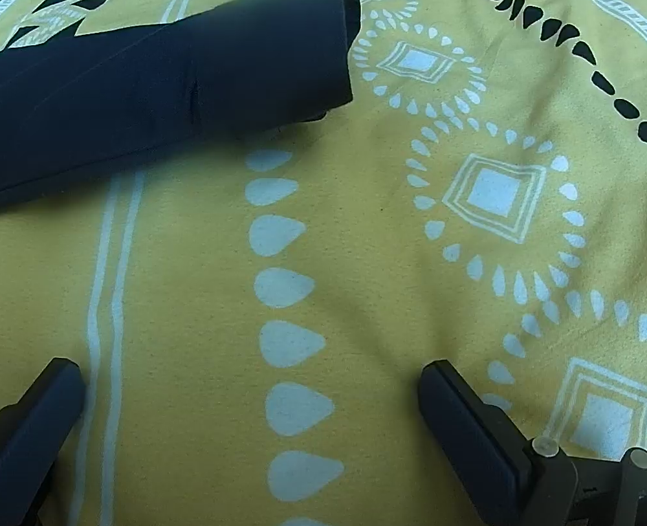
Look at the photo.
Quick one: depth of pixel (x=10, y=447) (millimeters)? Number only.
61
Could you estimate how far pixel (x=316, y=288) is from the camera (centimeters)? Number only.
13
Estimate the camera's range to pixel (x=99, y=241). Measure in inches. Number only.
5
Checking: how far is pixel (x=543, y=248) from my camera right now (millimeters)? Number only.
141
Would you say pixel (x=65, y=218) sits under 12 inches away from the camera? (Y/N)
Y
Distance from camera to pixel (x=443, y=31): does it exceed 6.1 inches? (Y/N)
Y
